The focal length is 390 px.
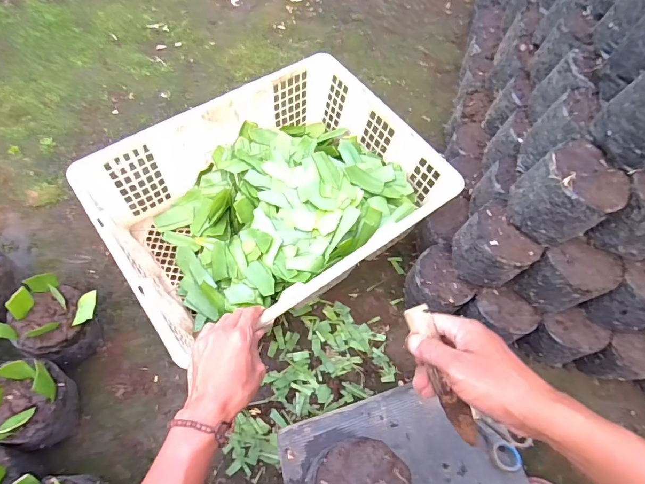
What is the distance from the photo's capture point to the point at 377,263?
0.698m

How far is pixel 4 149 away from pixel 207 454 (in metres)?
0.729

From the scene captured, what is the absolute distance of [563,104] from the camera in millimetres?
507

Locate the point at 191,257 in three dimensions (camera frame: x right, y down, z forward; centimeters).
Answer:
(-22.3, 2.7, 65.5)

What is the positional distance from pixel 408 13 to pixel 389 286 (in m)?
0.756

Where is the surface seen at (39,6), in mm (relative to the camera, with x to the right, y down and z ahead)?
(-701, -582, 936)

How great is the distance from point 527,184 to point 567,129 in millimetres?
81

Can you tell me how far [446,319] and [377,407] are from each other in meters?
0.176

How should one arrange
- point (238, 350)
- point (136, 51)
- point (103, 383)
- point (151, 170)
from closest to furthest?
point (238, 350), point (103, 383), point (151, 170), point (136, 51)

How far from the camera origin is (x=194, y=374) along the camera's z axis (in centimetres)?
41.2

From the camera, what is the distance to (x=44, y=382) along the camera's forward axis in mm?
441

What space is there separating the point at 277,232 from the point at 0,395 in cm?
39.7

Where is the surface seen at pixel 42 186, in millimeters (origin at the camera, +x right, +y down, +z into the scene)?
(-518, -102, 700)

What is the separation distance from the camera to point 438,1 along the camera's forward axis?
3.465 feet

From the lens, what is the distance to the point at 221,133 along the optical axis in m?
0.665

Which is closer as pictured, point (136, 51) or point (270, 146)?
point (270, 146)

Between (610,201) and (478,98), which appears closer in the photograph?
(610,201)

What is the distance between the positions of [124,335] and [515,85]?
0.760 meters

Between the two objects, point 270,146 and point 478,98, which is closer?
point 270,146

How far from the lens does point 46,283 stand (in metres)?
0.513

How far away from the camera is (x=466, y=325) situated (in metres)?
0.366

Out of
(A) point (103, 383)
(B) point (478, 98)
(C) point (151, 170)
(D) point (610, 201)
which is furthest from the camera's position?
(B) point (478, 98)

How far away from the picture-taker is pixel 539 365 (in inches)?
25.09
